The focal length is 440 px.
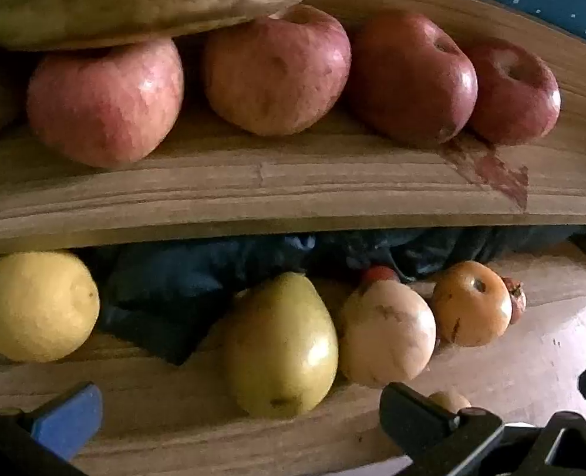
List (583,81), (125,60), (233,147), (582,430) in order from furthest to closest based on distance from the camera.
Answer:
1. (583,81)
2. (233,147)
3. (125,60)
4. (582,430)

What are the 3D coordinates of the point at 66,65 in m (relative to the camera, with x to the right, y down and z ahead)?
(-0.079, -0.064, 0.133)

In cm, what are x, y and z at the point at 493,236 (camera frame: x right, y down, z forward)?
(12.7, -0.3, 25.4)

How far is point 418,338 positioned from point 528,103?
144 millimetres

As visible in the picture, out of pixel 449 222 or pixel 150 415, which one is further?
pixel 449 222

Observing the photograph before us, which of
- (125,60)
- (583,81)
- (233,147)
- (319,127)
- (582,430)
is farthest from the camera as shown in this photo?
(583,81)

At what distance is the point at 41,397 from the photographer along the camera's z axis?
173 mm

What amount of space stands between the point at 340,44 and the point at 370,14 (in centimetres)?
5.8

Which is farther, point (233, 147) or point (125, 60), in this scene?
point (233, 147)

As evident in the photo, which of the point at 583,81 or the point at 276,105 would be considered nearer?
the point at 276,105

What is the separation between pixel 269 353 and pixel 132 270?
0.073m

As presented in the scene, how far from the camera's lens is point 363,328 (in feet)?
0.616

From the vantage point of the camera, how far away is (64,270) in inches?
6.45

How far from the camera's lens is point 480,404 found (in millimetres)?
222

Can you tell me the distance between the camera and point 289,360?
0.540 feet

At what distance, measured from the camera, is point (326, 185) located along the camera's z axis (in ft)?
0.645

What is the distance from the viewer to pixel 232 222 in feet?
0.582

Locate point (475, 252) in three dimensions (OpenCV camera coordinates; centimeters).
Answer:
(11.5, 0.7, 25.6)

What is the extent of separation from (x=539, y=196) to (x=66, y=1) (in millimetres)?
259

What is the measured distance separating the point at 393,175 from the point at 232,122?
0.265 feet

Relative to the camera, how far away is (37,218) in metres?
0.155

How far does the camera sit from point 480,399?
22.4 centimetres

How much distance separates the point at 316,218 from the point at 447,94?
8.8 centimetres
